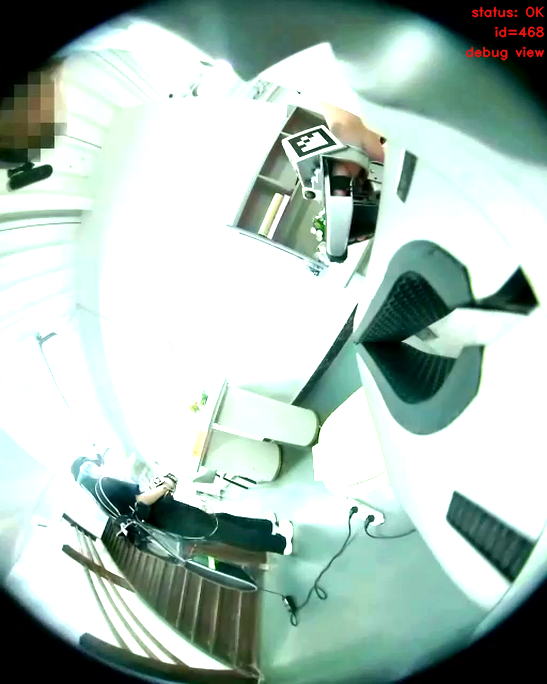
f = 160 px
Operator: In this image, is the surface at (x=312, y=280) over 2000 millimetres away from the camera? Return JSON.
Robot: {"result": false}
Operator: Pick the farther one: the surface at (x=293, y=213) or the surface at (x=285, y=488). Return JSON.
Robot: {"result": "surface at (x=285, y=488)"}
